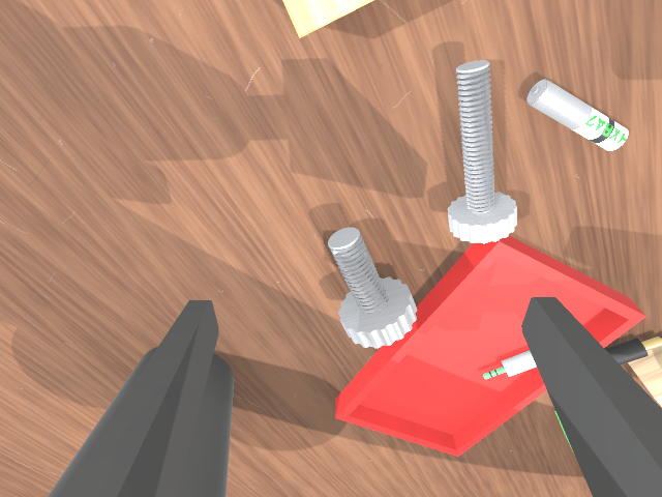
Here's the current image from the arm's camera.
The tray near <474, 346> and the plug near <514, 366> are 26 mm apart.
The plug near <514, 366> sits 245 mm from the camera.
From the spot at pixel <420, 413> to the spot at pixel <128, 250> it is 217 mm.
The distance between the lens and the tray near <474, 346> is 247 mm.
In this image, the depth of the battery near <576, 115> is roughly 160 mm.
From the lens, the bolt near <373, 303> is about 196 mm away.
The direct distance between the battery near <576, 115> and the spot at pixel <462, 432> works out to 228 mm.
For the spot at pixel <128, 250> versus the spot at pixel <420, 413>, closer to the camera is the spot at pixel <128, 250>.
